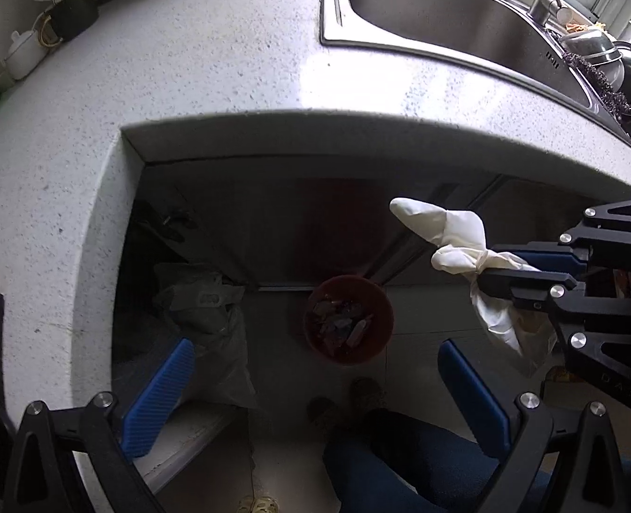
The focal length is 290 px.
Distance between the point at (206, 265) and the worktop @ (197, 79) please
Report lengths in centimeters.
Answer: 42.8
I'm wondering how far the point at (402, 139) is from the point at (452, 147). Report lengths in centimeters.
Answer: 4.2
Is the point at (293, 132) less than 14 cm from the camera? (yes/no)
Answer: No.
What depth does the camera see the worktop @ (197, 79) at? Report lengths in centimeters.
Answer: 16.7
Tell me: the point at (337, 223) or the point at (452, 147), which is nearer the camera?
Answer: point at (452, 147)
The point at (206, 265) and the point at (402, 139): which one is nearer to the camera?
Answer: point at (402, 139)
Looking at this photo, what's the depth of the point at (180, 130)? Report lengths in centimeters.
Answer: 17.0
